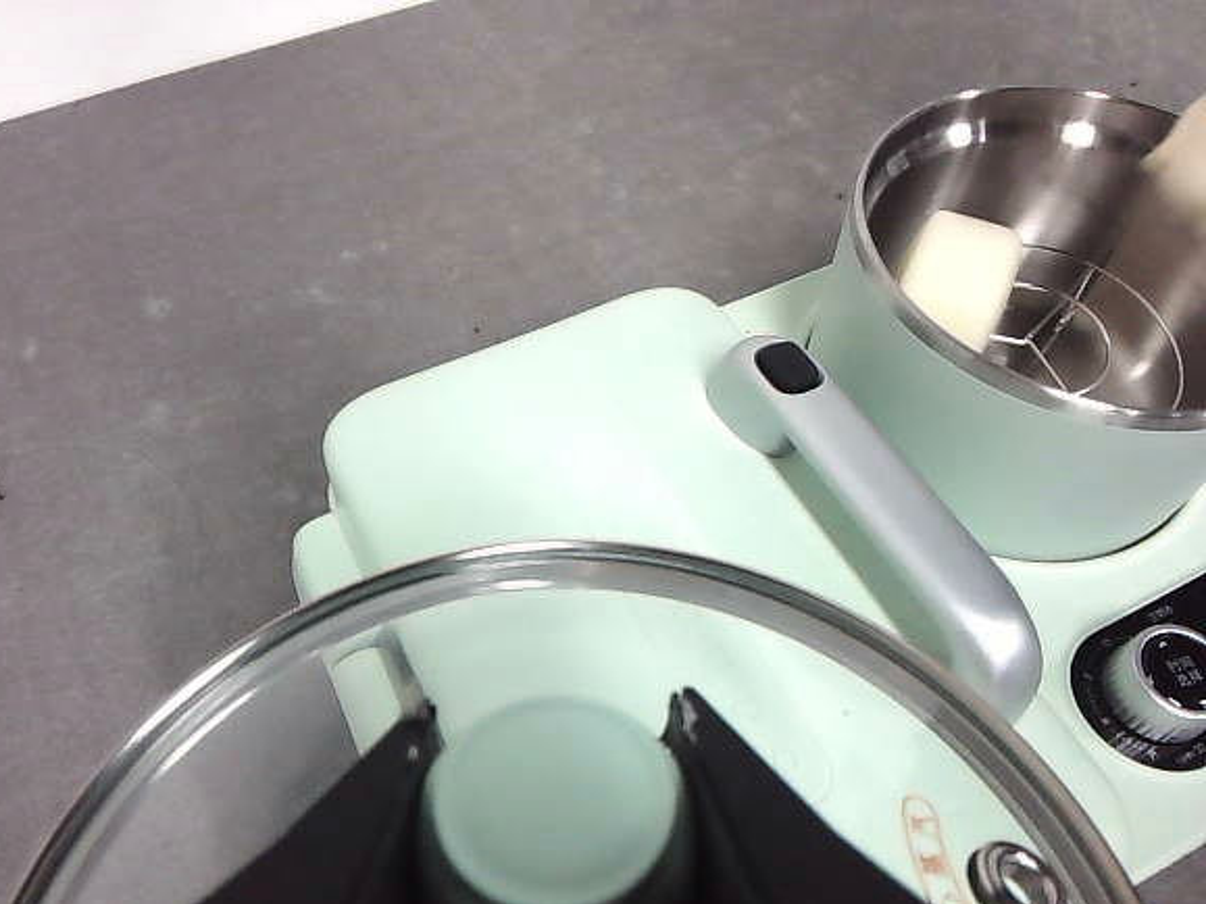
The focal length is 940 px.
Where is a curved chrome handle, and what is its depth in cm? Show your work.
Location: (777, 400)
Edges: (732, 350), (1038, 682)
Apparent size = √((1038 - 732)² + (682 - 350)²) = 452 px
Actual size ≈ 13.5 cm
Distance from the camera = focal length × actual size / apparent size = 940 × 13.5 / 452 = 28.1 cm
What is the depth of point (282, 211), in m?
0.53
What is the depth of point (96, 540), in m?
0.41
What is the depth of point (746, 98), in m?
0.58
